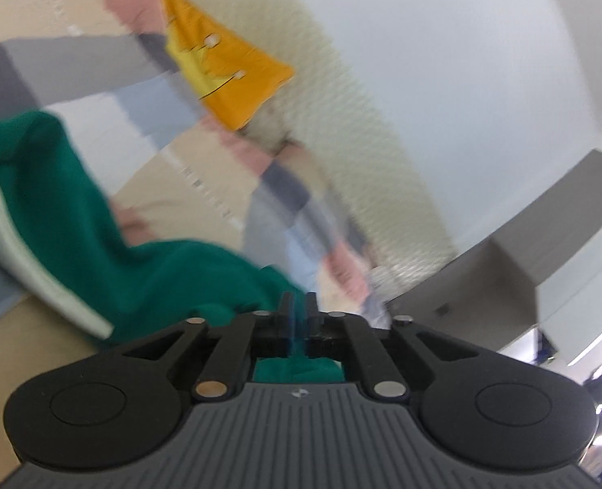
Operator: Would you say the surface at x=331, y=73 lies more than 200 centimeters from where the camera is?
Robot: no
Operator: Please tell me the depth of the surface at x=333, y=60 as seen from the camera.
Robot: The surface at x=333, y=60 sits about 104.9 centimeters away.
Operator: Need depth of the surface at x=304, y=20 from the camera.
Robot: It's 96.3 centimeters away.
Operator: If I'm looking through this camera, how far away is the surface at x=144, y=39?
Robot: Roughly 61.8 centimeters from the viewpoint.
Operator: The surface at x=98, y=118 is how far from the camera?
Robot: Maybe 37.4 centimeters.
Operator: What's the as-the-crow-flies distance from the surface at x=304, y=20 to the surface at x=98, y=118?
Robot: Roughly 96.3 centimeters in a straight line.
